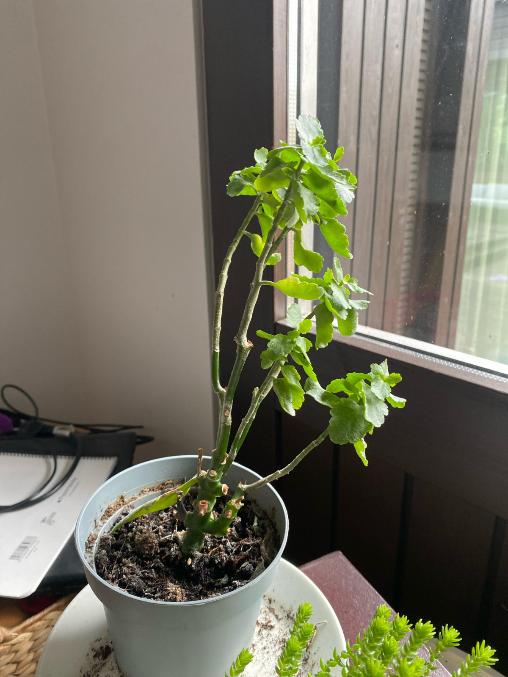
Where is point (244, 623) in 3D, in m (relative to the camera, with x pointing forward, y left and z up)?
(0.43, 0.01, -0.26)

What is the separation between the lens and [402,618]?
1.12 ft

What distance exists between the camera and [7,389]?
1021mm

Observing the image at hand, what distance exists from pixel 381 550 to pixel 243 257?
1.61 feet

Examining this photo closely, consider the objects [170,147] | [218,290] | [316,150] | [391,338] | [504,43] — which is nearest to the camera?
[316,150]

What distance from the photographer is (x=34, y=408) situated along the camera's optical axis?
1076mm

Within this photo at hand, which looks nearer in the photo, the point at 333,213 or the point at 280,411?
the point at 333,213

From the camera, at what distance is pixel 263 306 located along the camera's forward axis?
732 mm

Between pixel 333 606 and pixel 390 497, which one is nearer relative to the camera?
pixel 333 606

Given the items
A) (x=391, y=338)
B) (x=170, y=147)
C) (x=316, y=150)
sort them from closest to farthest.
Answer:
(x=316, y=150) < (x=391, y=338) < (x=170, y=147)

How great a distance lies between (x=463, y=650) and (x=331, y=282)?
23.8 inches

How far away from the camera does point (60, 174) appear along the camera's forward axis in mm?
1009

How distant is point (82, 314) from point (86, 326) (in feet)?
0.09

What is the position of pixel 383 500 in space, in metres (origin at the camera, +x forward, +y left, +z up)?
(0.69, -0.19, -0.24)

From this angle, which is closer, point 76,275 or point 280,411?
point 280,411

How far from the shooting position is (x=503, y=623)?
592mm

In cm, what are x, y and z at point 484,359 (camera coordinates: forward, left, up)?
(58, -28, -3)

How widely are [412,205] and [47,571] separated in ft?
2.23

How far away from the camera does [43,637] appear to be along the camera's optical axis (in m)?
0.56

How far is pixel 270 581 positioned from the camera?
42cm

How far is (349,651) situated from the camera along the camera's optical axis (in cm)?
34

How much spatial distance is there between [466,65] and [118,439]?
78 cm

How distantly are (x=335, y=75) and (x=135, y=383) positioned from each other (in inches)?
27.8
